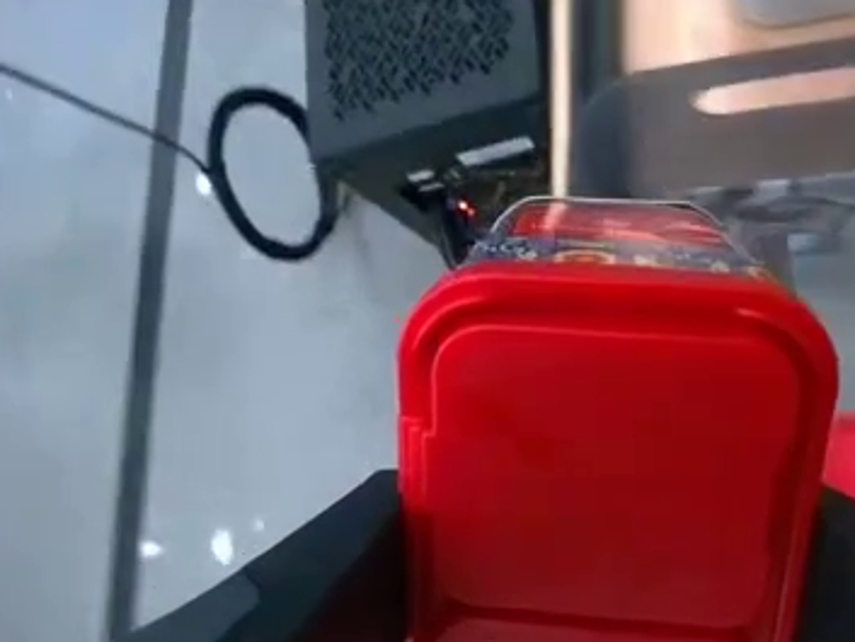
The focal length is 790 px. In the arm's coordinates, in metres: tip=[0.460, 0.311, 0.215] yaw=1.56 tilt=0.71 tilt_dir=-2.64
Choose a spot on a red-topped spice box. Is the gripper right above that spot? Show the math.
Red-topped spice box: pixel (616, 517)
Going straight down, the gripper lands at: (594, 515)
Offset right in the image ≈ 0.009 m
Offset up in the image ≈ -0.002 m
Image right, in the arm's axes = (cos(yaw), sin(yaw)) = (cos(1.56), sin(1.56)) = (0.011, 1.000)
Image up, in the arm's axes = (-sin(yaw), cos(yaw)) = (-1.000, 0.011)
Move = offset right · image right + offset up · image up = 0.009 · (0.011, 1.000) + (-0.002) · (-1.000, 0.011) = (0.002, 0.009) m
Target = tip + move = (0.460, 0.311) + (0.002, 0.009) = (0.462, 0.320) m
Length of the move = √(0.002² + 0.009²) = 0.009 m
Lined up (within 0.02 m)? 0.009 < 0.02, so yes
